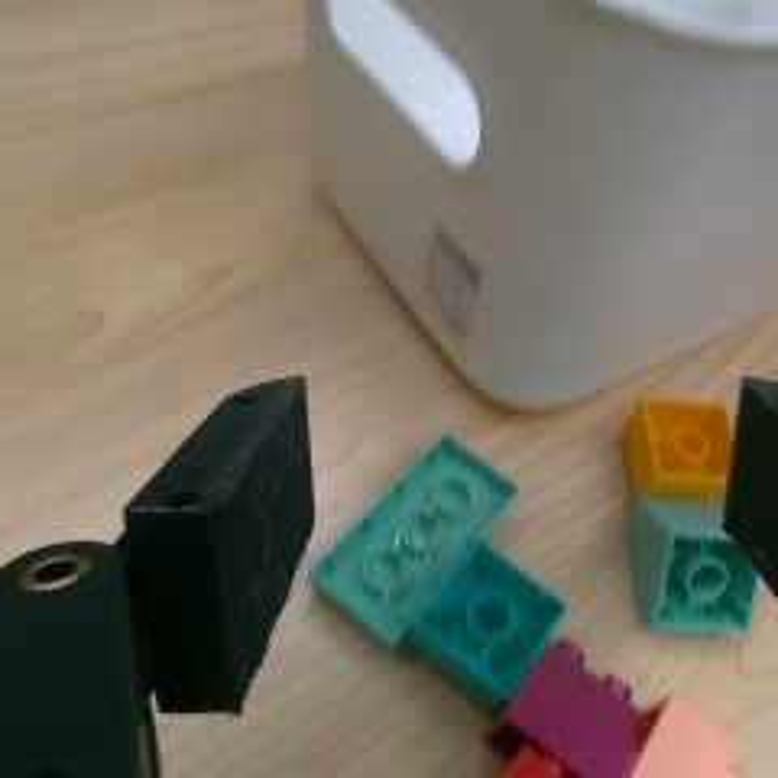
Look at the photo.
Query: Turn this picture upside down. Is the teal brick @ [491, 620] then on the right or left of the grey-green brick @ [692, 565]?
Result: right
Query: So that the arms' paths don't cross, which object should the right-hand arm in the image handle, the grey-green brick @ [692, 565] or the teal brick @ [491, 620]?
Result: the grey-green brick
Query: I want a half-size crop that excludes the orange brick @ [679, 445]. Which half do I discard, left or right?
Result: right
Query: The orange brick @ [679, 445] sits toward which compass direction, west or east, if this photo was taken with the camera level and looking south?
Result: west
